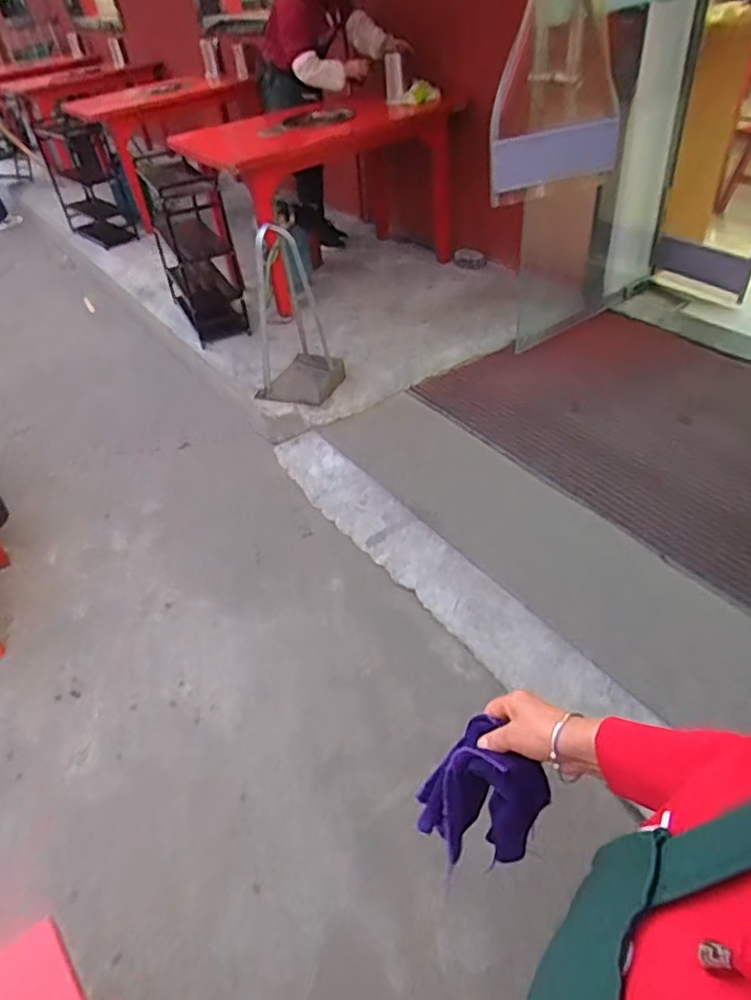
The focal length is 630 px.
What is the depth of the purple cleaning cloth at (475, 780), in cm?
67.8
